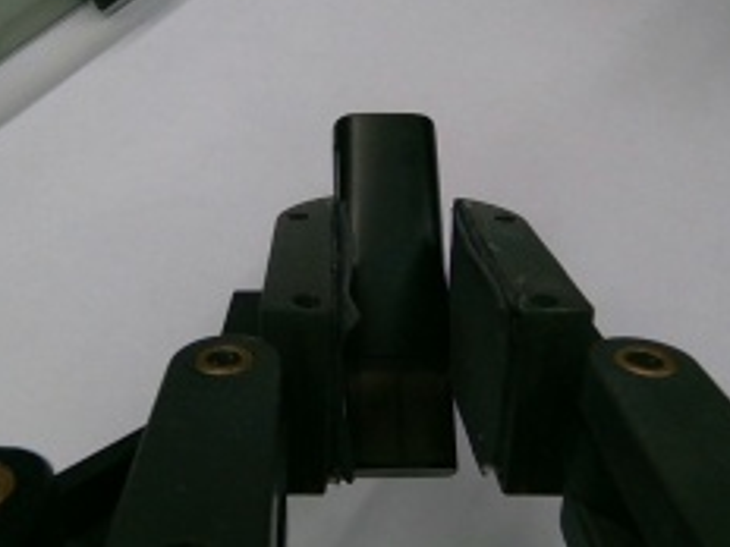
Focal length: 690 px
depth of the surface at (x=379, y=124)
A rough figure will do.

10 cm.

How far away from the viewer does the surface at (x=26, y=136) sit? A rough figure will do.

18 cm.

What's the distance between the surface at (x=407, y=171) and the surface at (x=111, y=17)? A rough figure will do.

15 cm.

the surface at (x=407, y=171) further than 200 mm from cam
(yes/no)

No.

